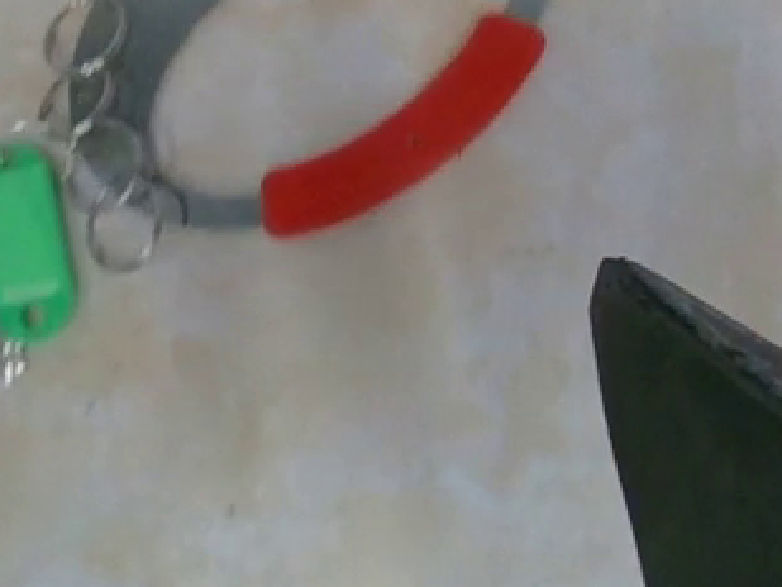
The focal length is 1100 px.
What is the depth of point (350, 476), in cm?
25.9
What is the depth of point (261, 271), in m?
0.267
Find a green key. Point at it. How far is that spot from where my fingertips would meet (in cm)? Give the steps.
Where the fingertips would meet: pixel (292, 288), depth ≈ 14.9 cm
Green key: pixel (11, 211), depth ≈ 26.4 cm
Forward = object depth - fingertip depth = 26.4 - 14.9 = 11.5 cm
Right of the fingertips ≈ -7.1 cm
Down from the fingertips ≈ -0.2 cm
Distance = sqrt(forward^2 + right^2 + down^2) = sqrt(11.5^2 + (-7.1)^2 + (-0.2)^2) = 13.5 cm
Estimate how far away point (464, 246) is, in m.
0.265
